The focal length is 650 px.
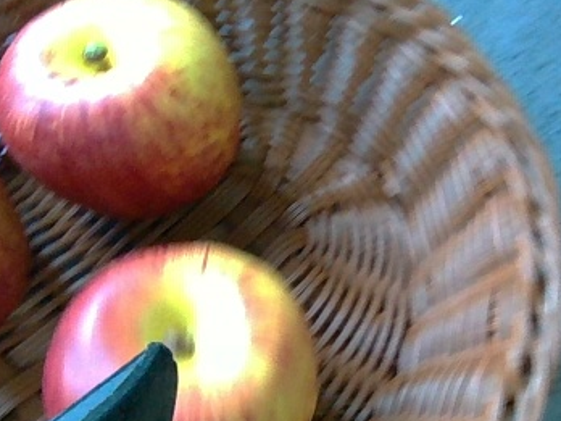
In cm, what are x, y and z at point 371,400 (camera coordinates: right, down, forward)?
(3.3, 6.8, 22.6)

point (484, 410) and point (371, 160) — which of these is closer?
point (484, 410)

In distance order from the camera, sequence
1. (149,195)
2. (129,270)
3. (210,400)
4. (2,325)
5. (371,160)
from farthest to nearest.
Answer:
(371,160) → (2,325) → (149,195) → (129,270) → (210,400)

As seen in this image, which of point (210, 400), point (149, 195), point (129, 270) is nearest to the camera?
point (210, 400)

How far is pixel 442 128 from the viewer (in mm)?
233

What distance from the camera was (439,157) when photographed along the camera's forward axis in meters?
0.238

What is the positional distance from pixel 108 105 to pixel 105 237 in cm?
7.0

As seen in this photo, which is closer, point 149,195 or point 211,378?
point 211,378

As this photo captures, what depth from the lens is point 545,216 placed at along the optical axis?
0.197 m

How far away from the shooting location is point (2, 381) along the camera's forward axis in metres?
0.225

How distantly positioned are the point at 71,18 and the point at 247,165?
0.083 metres

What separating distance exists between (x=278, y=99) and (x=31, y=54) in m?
0.100

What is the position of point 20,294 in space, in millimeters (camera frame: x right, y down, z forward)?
(-83, 27, 220)

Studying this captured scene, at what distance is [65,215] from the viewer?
25.2 centimetres

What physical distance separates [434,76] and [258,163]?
7.8 centimetres

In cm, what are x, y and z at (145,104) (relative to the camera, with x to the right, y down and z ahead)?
(-3.8, -3.1, 19.3)

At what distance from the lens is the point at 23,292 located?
225 millimetres

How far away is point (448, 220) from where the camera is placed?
0.774 ft

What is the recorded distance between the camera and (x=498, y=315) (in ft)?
0.642

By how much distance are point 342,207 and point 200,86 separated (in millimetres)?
84

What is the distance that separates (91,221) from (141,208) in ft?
0.140

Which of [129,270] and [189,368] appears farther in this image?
[129,270]

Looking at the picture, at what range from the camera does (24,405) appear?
0.222 m
